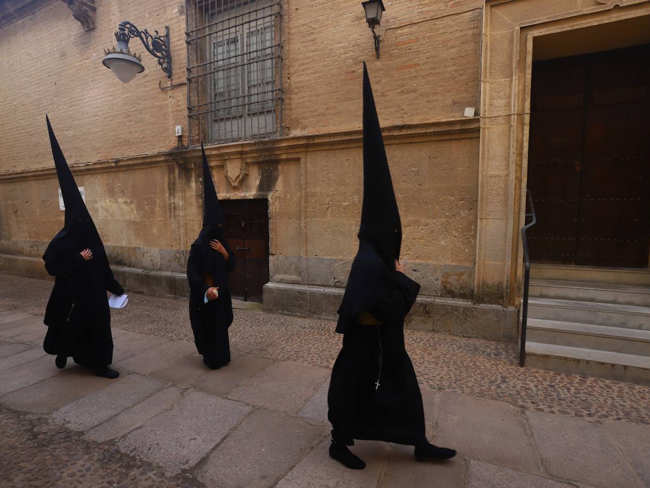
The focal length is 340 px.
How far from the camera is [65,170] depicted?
379 cm

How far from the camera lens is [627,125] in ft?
16.5

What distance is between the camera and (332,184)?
5977 millimetres

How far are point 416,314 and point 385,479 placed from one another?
10.8ft

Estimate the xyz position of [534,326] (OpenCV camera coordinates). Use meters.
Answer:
(2.68, 1.06, 4.32)

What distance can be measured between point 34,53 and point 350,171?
10305mm

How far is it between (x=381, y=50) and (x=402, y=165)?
1914 millimetres

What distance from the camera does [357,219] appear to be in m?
5.81

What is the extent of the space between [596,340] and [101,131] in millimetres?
10654

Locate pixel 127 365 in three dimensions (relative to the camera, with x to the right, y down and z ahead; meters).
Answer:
(-2.46, 1.51, 4.19)

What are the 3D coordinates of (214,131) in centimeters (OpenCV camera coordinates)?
(-245, -249, 746)

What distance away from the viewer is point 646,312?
4155 mm

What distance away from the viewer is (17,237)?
34.8 feet

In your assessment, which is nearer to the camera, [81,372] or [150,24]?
[81,372]

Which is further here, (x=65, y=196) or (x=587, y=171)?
(x=587, y=171)

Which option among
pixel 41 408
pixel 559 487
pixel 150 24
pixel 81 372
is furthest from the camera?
pixel 150 24

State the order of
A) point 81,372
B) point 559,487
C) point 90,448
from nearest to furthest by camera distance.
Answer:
point 559,487 < point 90,448 < point 81,372

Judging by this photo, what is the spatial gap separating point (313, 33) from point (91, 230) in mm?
4880

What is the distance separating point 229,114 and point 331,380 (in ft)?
21.4

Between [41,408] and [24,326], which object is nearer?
[41,408]

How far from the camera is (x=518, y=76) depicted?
15.3 feet

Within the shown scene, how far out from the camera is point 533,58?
17.4 ft

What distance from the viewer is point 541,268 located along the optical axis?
5275 millimetres
